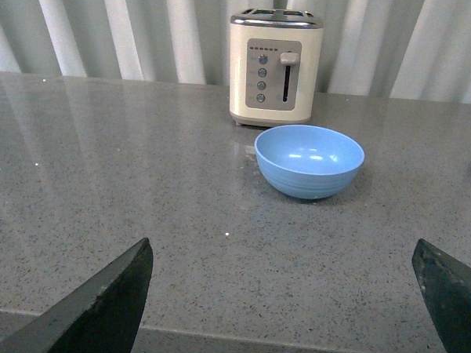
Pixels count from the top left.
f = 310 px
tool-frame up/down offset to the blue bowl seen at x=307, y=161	down 127 mm
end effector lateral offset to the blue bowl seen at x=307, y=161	right 73 mm
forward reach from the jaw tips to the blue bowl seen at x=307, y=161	326 mm
